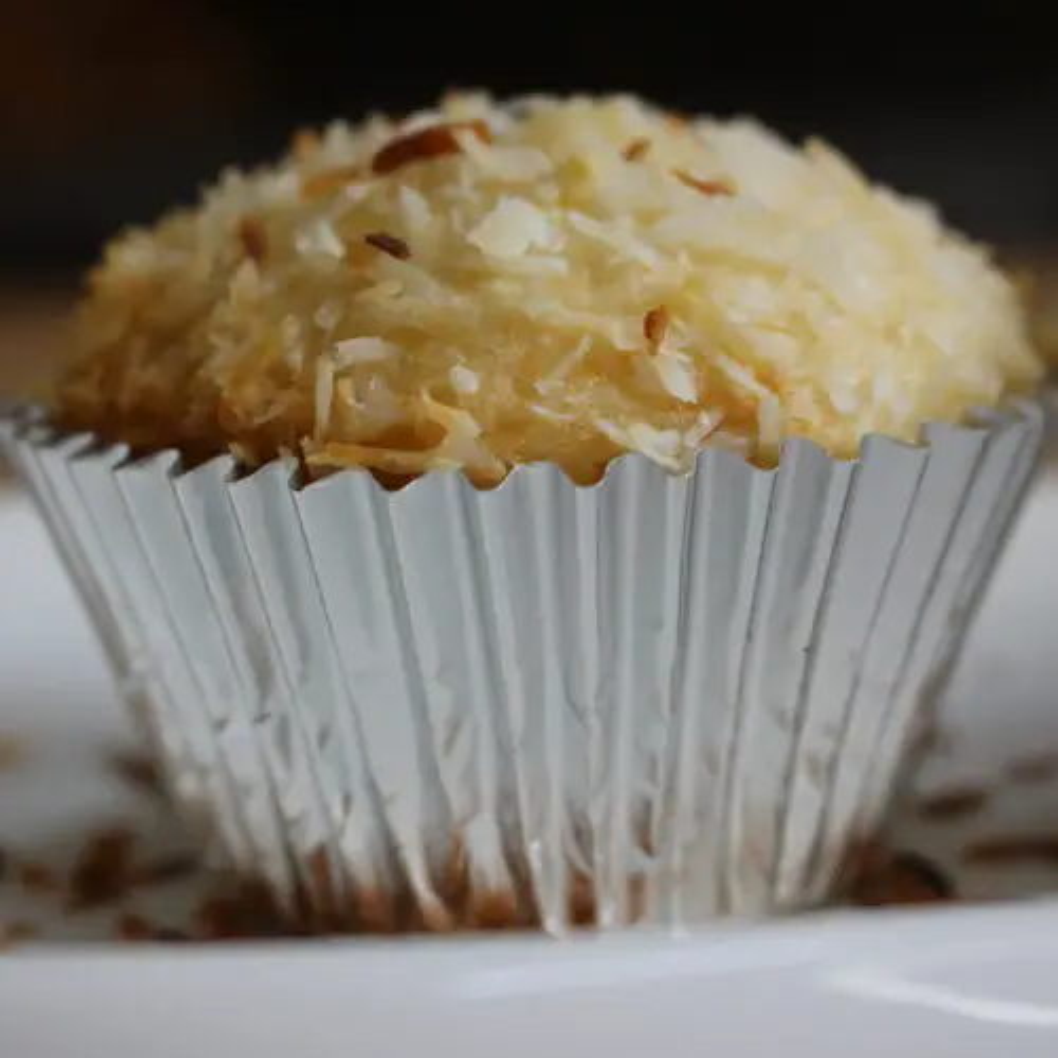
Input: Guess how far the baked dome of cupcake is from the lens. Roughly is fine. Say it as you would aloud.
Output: Fifteen centimetres
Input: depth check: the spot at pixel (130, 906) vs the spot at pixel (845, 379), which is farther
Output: The spot at pixel (130, 906)
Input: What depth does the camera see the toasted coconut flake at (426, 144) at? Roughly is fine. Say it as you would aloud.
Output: Seventeen centimetres
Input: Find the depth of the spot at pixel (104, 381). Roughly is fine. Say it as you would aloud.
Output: Seventeen centimetres
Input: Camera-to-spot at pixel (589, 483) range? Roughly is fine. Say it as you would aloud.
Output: Fifteen centimetres
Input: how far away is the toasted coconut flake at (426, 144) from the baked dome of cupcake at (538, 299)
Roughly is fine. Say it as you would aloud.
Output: Two centimetres
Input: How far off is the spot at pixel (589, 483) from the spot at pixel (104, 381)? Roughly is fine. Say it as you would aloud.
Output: Four centimetres
